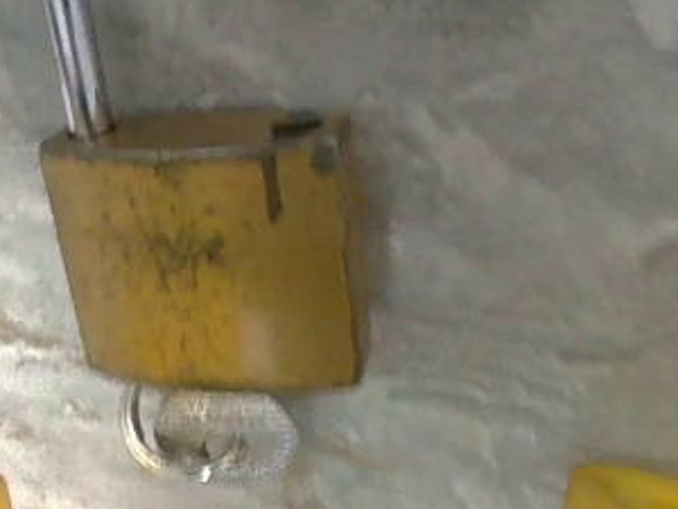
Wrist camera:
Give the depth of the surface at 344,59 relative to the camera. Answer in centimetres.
8.3 cm
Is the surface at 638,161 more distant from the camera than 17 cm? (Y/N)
N
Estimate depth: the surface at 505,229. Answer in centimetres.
8.9 cm
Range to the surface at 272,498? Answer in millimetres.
113 mm
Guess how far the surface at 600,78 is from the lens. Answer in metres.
0.079 m
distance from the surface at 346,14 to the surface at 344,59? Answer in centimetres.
0.4 cm
